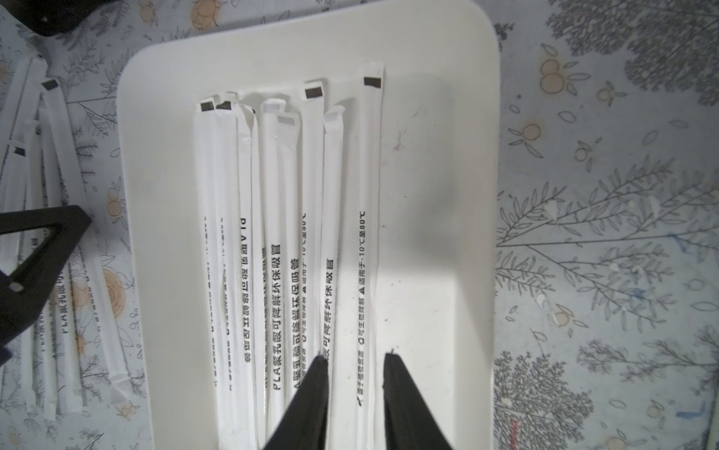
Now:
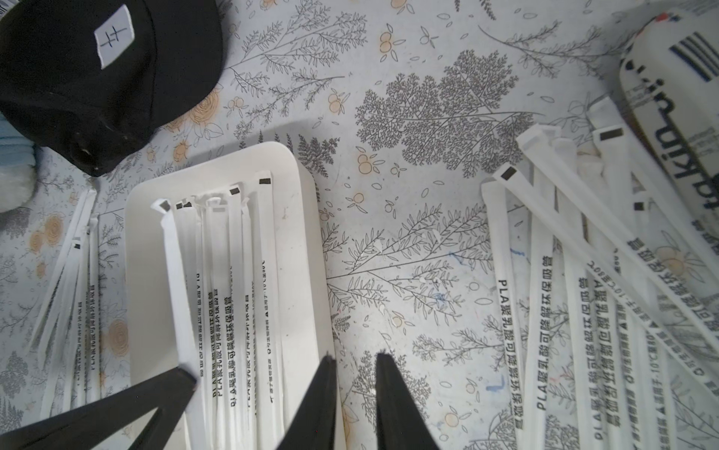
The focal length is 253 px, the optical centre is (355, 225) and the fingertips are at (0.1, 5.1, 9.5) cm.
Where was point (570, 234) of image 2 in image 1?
out of view
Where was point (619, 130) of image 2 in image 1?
out of view
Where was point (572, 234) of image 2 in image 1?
out of view
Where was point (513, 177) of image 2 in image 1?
out of view
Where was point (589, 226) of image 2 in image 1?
out of view
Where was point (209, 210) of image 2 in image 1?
[266, 118]
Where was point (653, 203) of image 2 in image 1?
out of view
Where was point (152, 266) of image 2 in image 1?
[168, 197]
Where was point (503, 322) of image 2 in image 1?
out of view
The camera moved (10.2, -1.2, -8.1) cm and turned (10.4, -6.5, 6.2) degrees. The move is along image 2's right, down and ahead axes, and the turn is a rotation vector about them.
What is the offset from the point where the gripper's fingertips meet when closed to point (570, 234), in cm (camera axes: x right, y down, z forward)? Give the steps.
Same point in image 1: out of view, so can't triangulate
Estimated depth ≈ 15.8 cm
Right of the camera = (x - centre x) × depth / focal length = (570 - 355) × 15.8 / 253 = 13.4 cm
Down from the camera = (y - centre y) × depth / focal length = (234 - 225) × 15.8 / 253 = 0.6 cm
From the fingertips = (right, down, depth) - fingertips = (13.4, 0.6, 15.8) - (0.1, 5.1, 9.5) = (13.3, -4.5, 6.3) cm
Would the fingertips close on that exact spot? no
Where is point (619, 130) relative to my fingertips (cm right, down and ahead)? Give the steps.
Same point in image 1: out of view, so can't triangulate
Estimated depth ≈ 15.7 cm
Right of the camera ≈ 16.5 cm
Down from the camera ≈ -5.5 cm
From the fingertips = (right, down, depth) - fingertips = (16.5, -5.5, 15.7) - (0.1, 5.1, 9.5) = (16.4, -10.6, 6.2) cm
Would the fingertips close on that exact spot? no
